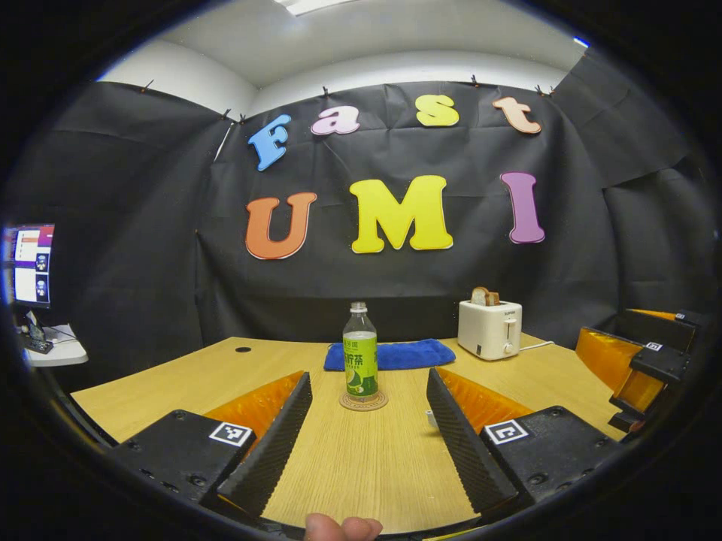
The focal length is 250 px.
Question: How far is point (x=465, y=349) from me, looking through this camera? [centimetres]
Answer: Somewhere near 62.9 cm.

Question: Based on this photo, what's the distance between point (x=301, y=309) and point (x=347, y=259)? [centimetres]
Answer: It comes to 25.6 cm.

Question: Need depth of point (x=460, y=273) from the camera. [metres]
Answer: Depth: 0.744 m.

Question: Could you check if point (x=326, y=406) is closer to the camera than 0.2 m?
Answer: no

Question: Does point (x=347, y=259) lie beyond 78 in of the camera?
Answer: no

